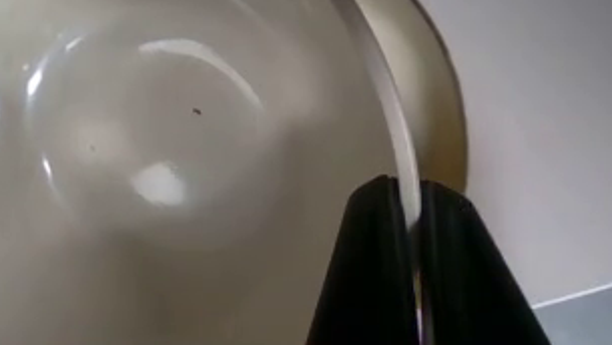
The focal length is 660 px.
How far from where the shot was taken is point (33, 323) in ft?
0.611

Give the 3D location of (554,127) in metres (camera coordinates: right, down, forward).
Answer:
(0.073, -0.013, 0.188)

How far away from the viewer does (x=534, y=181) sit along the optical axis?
189mm

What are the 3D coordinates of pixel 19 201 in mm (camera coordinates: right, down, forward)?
(-82, 9, 195)

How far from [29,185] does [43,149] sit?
0.011 metres

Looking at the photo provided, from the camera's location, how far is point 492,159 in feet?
0.632

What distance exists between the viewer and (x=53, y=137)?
19.7 cm

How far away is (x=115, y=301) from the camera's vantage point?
194 mm

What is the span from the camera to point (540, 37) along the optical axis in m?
0.189

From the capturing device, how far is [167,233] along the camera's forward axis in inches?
7.73

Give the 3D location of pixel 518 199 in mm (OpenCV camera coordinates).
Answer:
(64, 8, 191)

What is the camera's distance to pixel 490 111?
193mm

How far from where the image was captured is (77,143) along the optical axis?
197mm
